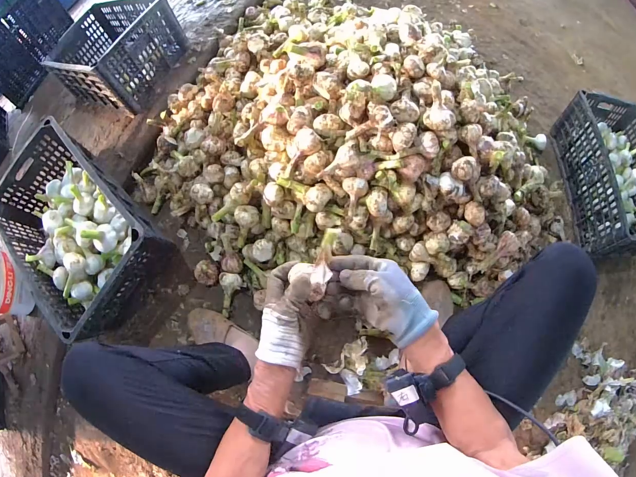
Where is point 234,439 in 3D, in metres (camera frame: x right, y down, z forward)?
(-0.101, 0.244, 0.313)

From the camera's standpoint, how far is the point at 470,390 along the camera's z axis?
0.302 meters

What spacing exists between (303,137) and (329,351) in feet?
1.465

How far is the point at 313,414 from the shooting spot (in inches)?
17.98

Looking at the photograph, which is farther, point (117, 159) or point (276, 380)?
point (117, 159)

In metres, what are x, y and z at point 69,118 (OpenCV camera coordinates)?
(-0.864, -0.396, 0.771)

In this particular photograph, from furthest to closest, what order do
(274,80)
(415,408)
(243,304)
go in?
(243,304)
(274,80)
(415,408)

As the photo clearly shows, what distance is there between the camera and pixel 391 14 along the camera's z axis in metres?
0.663

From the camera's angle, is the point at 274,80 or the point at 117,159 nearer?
the point at 274,80

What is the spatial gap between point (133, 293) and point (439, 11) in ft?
4.600

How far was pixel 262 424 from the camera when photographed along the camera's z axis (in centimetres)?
32.3

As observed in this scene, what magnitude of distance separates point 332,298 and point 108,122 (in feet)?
2.695

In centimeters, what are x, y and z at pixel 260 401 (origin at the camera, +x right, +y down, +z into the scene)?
(-7.0, 19.9, 34.1)

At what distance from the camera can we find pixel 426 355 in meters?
0.339

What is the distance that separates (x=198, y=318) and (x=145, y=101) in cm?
60.3

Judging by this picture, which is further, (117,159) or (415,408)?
(117,159)

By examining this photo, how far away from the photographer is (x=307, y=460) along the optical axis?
0.298m

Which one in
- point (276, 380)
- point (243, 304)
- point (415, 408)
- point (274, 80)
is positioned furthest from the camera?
point (243, 304)

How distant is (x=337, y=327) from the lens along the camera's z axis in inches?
26.92

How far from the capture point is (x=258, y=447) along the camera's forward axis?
31.6 cm

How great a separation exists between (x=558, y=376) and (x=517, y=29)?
122.9cm

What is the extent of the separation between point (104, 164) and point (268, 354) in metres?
0.714

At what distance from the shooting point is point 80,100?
77.4 centimetres
